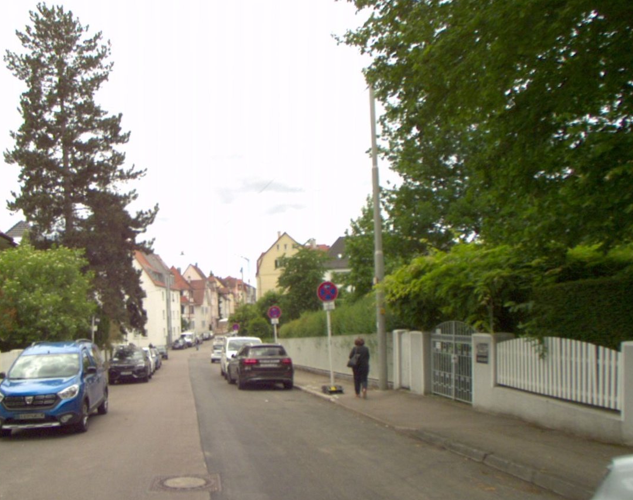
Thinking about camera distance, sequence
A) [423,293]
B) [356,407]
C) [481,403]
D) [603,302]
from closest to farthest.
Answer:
[603,302] → [481,403] → [423,293] → [356,407]

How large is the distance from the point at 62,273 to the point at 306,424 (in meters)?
13.1

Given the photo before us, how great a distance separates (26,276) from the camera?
1916cm

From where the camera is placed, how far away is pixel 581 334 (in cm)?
937

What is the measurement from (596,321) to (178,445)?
6.72 metres

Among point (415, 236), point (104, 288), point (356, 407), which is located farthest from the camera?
point (104, 288)

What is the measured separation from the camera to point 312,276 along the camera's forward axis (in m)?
59.3

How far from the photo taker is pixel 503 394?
1060cm

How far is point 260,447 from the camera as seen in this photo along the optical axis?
341 inches

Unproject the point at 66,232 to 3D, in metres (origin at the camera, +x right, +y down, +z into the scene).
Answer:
(-17.00, -1.54, 34.48)

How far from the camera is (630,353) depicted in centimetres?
851

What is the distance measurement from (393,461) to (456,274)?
4.59 metres

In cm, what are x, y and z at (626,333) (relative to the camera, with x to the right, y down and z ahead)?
(413, 125, 861)

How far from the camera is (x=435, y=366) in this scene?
536 inches

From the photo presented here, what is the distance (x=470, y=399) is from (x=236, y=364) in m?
9.53

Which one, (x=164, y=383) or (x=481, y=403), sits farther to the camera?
(x=164, y=383)

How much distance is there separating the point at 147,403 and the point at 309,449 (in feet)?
25.6

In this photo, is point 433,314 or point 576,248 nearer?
point 576,248

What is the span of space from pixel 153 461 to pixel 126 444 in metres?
1.56

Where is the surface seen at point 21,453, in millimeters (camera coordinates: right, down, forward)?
(-4809, 3274, 7575)

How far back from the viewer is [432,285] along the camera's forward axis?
12.0 meters

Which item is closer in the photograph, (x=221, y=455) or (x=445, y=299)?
(x=221, y=455)

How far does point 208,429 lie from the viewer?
1036 centimetres
